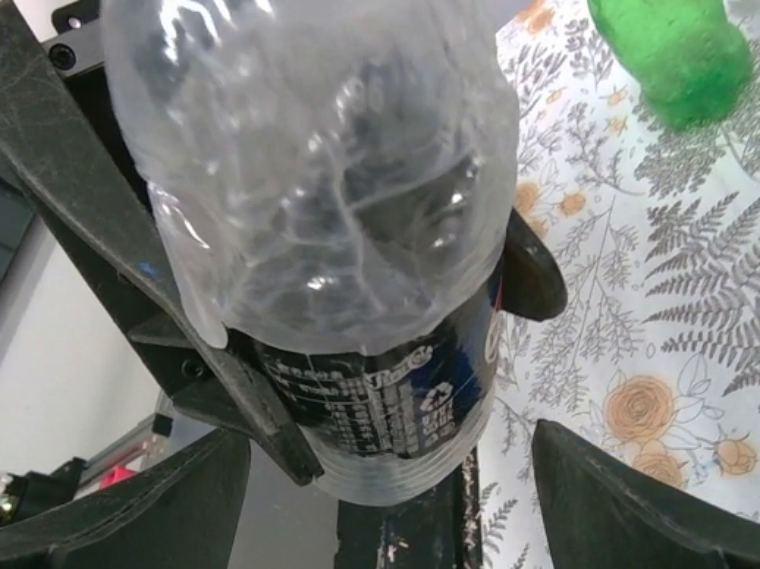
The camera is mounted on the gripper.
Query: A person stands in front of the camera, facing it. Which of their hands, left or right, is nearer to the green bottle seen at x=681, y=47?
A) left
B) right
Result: A) left
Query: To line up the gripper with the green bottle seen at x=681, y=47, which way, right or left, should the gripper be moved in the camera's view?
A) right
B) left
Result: A) right
